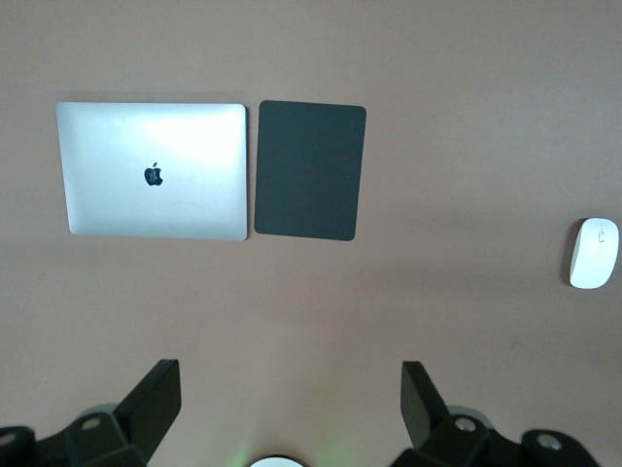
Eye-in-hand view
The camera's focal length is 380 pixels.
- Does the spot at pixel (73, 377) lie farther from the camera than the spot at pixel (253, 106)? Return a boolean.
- true
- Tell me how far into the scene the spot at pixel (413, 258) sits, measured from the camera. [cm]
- Close to 60.9 cm.
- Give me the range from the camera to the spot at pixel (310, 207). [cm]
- I'd estimate 60.3 cm.
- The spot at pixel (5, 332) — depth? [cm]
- Its depth is about 67.9 cm.
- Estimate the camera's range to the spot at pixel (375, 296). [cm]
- 62.5 cm, roughly.
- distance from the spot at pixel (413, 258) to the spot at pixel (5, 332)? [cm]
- Somewhere around 73.9 cm.
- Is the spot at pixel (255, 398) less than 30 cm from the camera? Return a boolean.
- false
